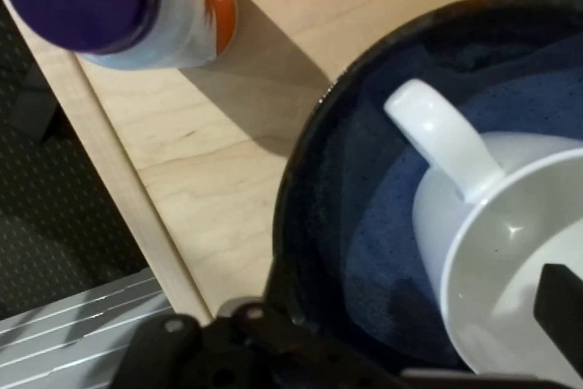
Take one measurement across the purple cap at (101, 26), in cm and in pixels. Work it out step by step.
Actual size ≈ 3.3 cm
Edge pixels: (29, 26), (150, 26)
Size in pixels = 150 − 29 = 121 px
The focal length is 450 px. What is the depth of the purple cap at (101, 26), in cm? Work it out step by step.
Distance = focal length × actual size ÷ size in pixels = 450 × 3.3 ÷ 121 = 12.3 cm
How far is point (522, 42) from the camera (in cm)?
20.2
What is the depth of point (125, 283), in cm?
83.2
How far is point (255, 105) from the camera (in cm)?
24.0
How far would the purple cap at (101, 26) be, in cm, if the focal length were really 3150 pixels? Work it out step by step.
Distance = focal length × actual size ÷ size in pixels = 3150 × 3.3 ÷ 121 = 85.9 cm
